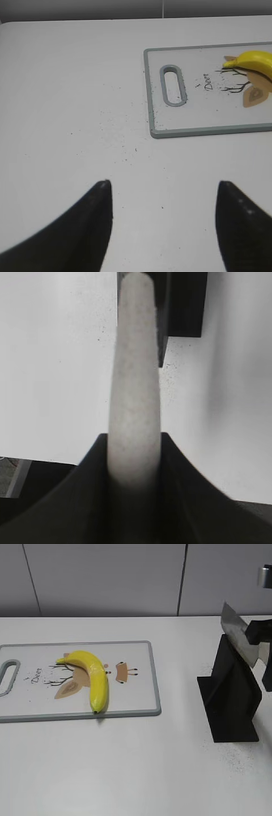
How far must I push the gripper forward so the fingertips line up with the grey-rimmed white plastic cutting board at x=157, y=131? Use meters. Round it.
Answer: About 0.30 metres
